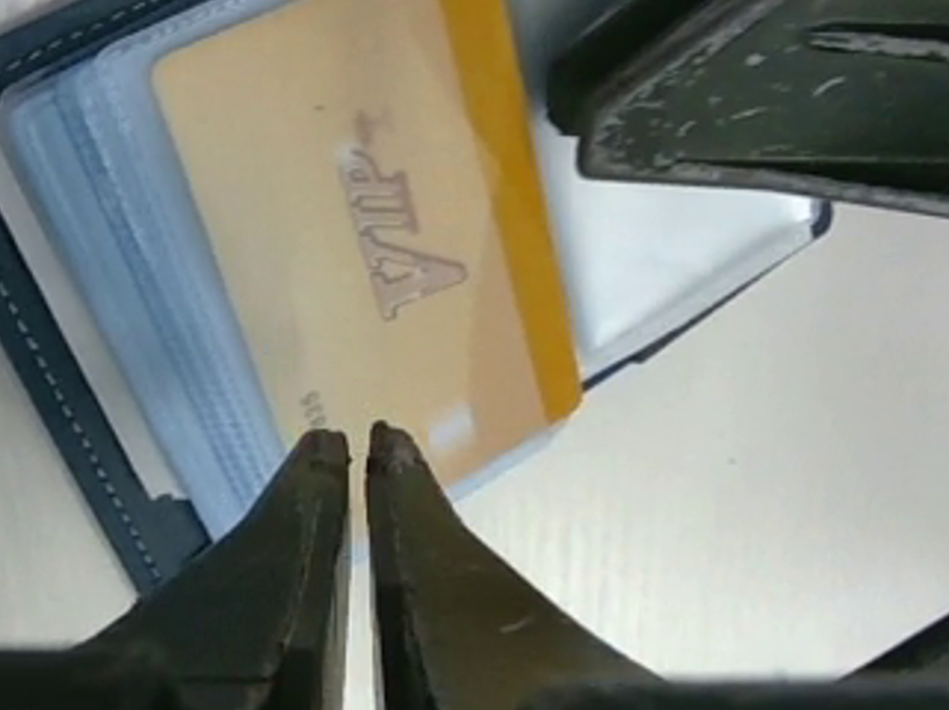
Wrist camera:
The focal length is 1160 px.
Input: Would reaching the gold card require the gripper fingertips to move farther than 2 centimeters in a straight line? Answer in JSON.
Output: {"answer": true}
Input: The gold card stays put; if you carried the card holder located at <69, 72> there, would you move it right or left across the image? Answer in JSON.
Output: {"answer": "right"}
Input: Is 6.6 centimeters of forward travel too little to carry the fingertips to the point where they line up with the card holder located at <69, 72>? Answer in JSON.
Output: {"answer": false}
